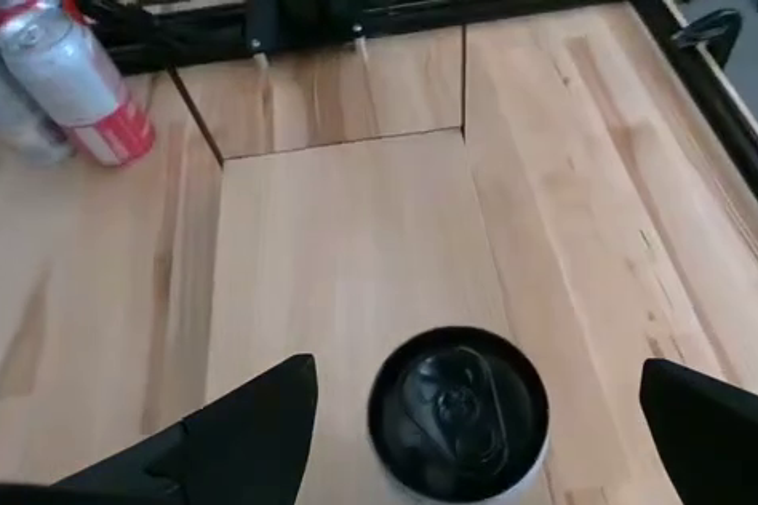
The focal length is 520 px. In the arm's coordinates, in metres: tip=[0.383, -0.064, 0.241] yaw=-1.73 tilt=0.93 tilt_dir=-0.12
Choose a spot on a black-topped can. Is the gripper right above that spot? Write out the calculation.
Black-topped can: at (459, 413)
Spot straight below the gripper: (487, 443)
Error right in the image ≈ -0.008 m
Error up in the image ≈ 0.009 m
Image right, in the arm's axes = (cos(yaw), sin(yaw)) = (cos(-1.73), sin(-1.73)) = (-0.159, -0.987)
Image up, in the arm's axes = (-sin(yaw), cos(yaw)) = (0.987, -0.159)
Move = error right × image right + error up × image up = -0.008 × (-0.159, -0.987) + 0.009 × (0.987, -0.159) = (0.010, 0.006) m
Goal = tip + move = (0.383, -0.064) + (0.010, 0.006) = (0.393, -0.058) m
Length of the move = √(0.010² + 0.006²) = 0.012 m
Lined up (within 0.02 m)? 0.012 < 0.02, so yes
